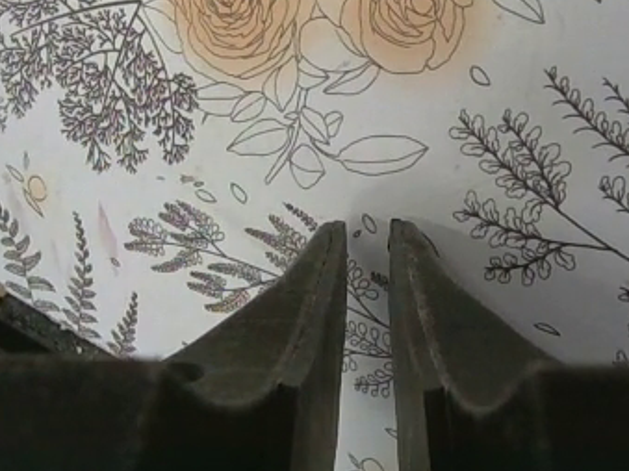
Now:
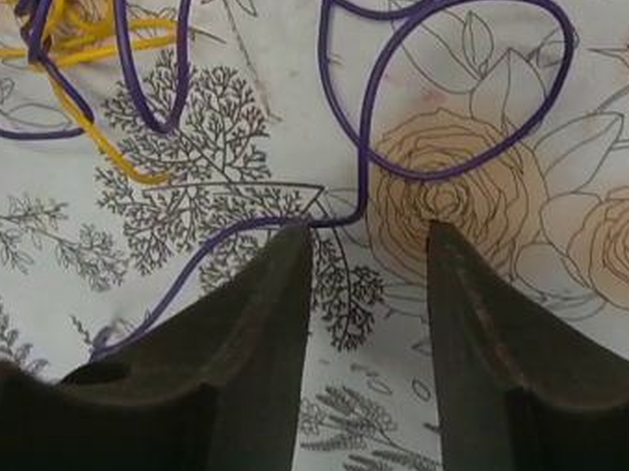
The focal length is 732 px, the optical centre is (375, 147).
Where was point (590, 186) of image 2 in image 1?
out of view
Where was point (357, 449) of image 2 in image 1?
[195, 265]
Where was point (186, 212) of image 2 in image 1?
[43, 49]
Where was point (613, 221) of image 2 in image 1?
out of view
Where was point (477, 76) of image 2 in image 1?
out of view
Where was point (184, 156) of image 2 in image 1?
out of view
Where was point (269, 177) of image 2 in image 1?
out of view
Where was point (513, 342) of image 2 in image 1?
on the gripper
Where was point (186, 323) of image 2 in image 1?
on the gripper
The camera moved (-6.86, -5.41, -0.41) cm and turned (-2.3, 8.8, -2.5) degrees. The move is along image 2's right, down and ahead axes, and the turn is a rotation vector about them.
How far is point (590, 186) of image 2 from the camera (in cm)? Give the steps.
Same point in image 1: out of view, so can't triangulate
Estimated depth: about 14.7 cm
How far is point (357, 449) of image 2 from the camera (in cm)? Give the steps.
Same point in image 1: (195, 265)
Lens distortion: small
With the camera's turn undone = (195, 265) rotated by (2.3, -8.8, 2.5) degrees = (67, 229)
Shift in x = 67 - 357 = -290 px
Pixels from centre = 67 - 375 = -308 px
Depth = (focal length * move right - pixels from centre * move ahead) / shift = (732 * (-6.86) - (-308) * (-0.41)) / (-290) = (-5021.52 - 126.28) / (-290) = -5147.8 / (-290) = 17.8 cm
